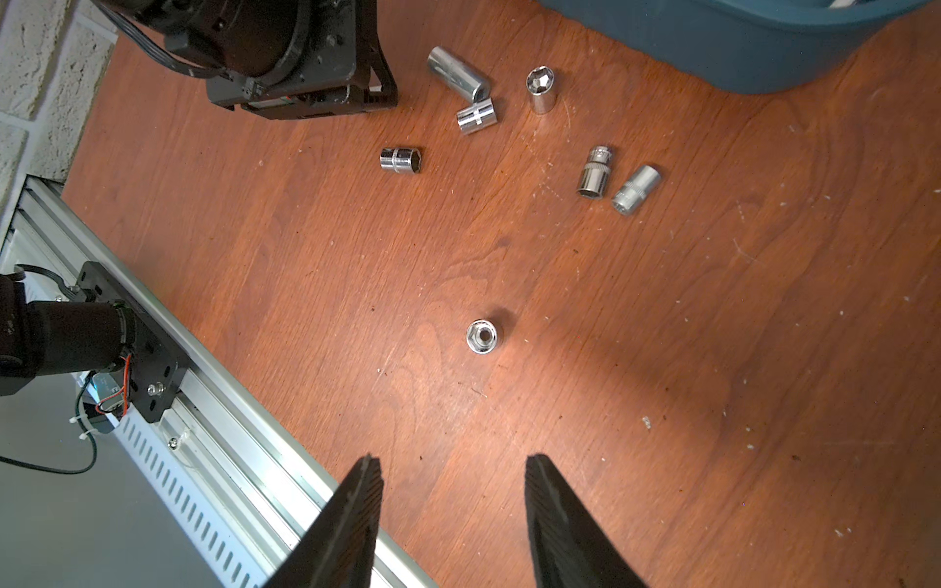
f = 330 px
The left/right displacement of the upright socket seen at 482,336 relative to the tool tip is 13 mm right.
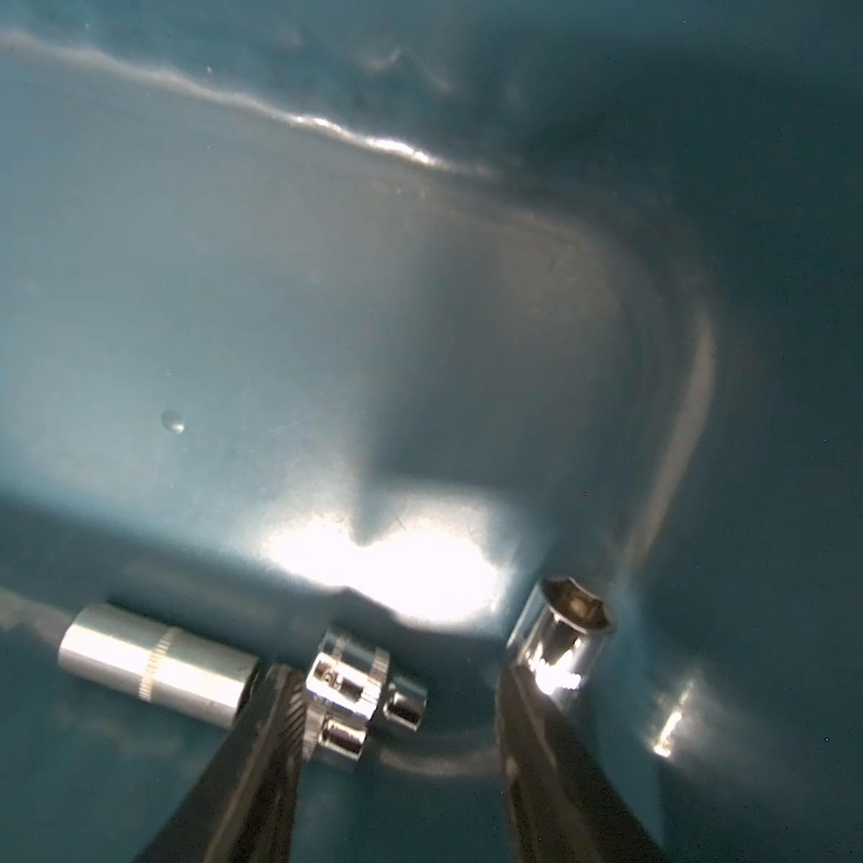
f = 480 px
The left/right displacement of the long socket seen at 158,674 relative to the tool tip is 63 mm left.
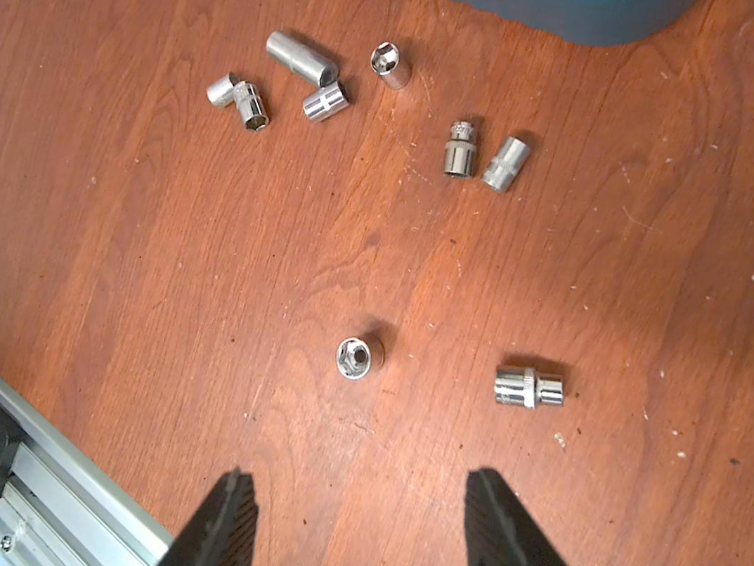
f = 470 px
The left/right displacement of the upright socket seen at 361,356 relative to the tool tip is 4 mm left.
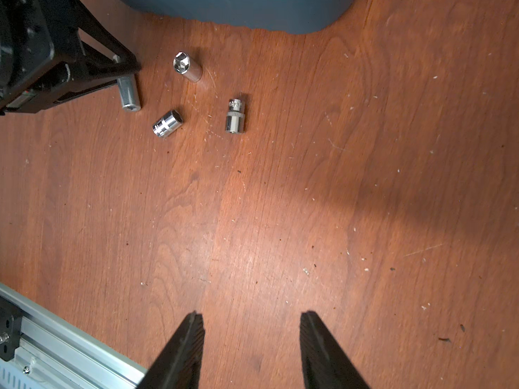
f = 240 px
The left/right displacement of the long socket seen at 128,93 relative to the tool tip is 124 mm left.
